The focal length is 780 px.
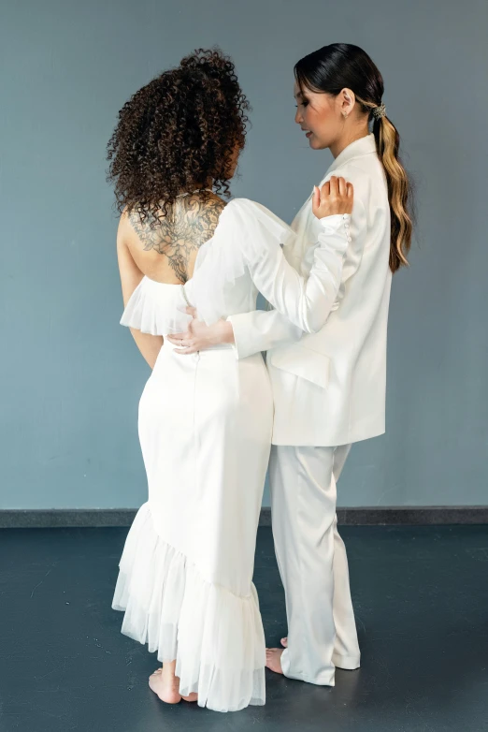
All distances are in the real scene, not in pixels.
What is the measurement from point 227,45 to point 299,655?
255 cm

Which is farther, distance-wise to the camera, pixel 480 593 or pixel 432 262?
pixel 432 262

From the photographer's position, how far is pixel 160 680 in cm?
233

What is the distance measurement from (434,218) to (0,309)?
80.8 inches

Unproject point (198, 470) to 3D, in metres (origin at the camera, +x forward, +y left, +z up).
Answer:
(2.12, 0.12, -0.29)

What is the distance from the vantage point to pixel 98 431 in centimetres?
368

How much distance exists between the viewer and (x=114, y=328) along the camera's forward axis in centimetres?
361

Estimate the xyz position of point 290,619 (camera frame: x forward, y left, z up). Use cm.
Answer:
(238, -14, -78)

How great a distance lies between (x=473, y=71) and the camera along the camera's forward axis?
138 inches

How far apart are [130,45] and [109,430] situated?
1739 millimetres

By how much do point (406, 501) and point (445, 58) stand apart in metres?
2.07

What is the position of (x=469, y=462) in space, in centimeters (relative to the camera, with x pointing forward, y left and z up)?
(383, -111, -48)

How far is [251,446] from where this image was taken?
6.98 ft

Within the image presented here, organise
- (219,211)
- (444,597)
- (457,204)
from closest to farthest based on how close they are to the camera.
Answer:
(219,211), (444,597), (457,204)

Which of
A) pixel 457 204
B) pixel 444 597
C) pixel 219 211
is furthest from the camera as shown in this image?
pixel 457 204

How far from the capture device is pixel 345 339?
220 centimetres

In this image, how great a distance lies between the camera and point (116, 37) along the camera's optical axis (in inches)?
134

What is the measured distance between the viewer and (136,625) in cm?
229

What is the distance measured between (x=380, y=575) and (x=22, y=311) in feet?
6.48

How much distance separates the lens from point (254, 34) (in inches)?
135

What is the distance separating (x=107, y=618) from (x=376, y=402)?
4.21 ft

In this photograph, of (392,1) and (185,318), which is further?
(392,1)
